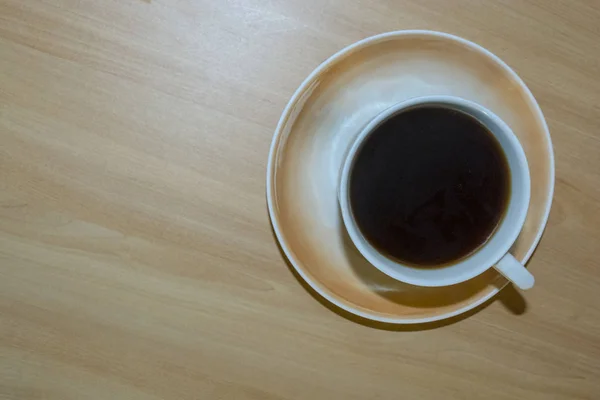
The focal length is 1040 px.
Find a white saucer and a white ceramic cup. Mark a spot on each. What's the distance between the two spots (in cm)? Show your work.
White saucer: pixel (333, 137), depth: about 51.2 cm
White ceramic cup: pixel (497, 238), depth: about 48.5 cm
Offset in the image plane: about 9.0 cm
Depth offset = 51.2 - 48.5 = 2.7 cm
Straight-line distance = sqrt(offset in the image plane^2 + depth offset^2) = sqrt(9.0^2 + 2.7^2) = 9.4 cm
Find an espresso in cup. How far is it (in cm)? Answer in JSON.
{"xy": [429, 186], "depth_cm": 49.0}
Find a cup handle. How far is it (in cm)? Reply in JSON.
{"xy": [515, 272], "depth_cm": 47.5}
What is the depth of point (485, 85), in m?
0.505
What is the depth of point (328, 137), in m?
0.511
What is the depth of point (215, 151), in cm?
53.9
